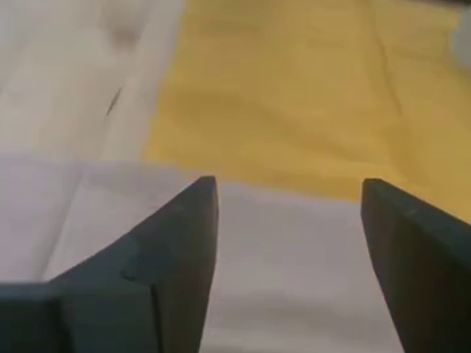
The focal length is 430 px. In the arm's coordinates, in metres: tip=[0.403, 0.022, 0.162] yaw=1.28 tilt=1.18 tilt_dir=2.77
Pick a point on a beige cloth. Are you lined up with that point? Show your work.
Beige cloth: at (41, 212)
Spot straight below the gripper: below the image
Gap right in the image ≈ -0.112 m
Gap up in the image ≈ 0.096 m
Image right, in the arm's axes = (cos(yaw), sin(yaw)) = (cos(1.28), sin(1.28)) = (0.287, 0.958)
Image up, in the arm's axes = (-sin(yaw), cos(yaw)) = (-0.958, 0.287)
Move = gap right · image right + gap up · image up = -0.112 · (0.287, 0.958) + 0.096 · (-0.958, 0.287) = (-0.124, -0.080) m
Target = tip + move = (0.403, 0.022) + (-0.124, -0.080) = (0.279, -0.058) m
Length of the move = √((-0.124)² + (-0.080)²) = 0.148 m
Lined up (within 0.02 m)? 0.148 ≥ 0.02, so no
